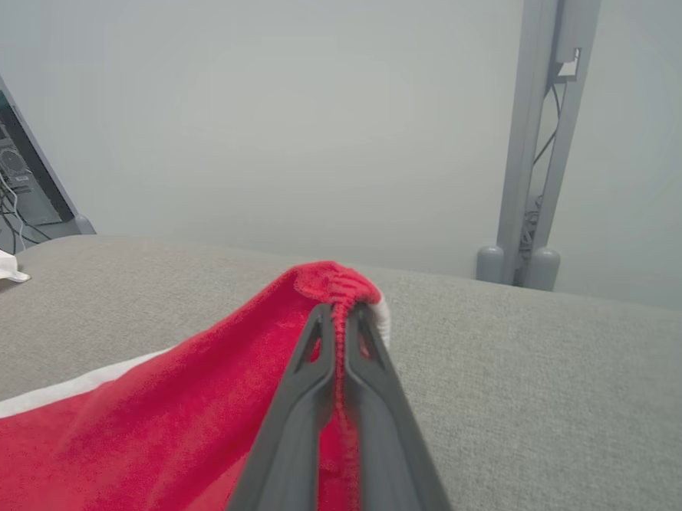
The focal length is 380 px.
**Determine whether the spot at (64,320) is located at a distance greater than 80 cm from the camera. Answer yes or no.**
no

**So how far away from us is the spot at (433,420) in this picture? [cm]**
That's 20.9 cm.

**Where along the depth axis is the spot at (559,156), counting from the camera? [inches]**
19.4 in, roughly.

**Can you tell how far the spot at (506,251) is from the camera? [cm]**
Somewhere near 59.0 cm.

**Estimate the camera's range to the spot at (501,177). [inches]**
It's about 20.9 in away.

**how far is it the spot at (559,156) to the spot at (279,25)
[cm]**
It comes to 40.8 cm.

